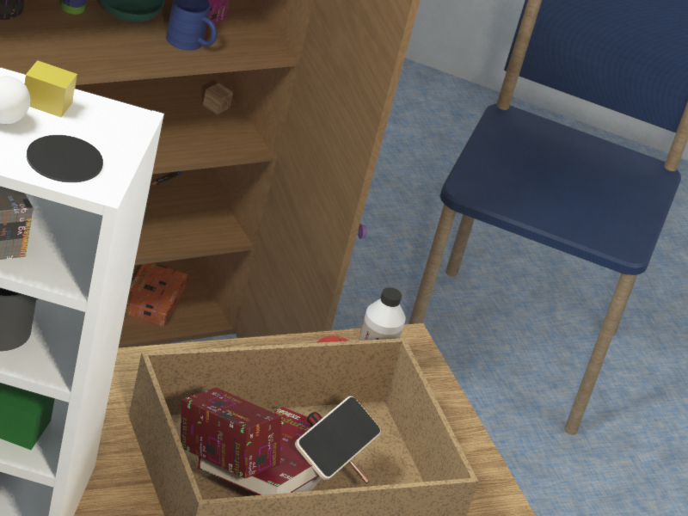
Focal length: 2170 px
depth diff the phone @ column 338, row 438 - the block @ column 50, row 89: 0.43 m
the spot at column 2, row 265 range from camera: 2.58 m
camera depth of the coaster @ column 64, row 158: 2.53 m
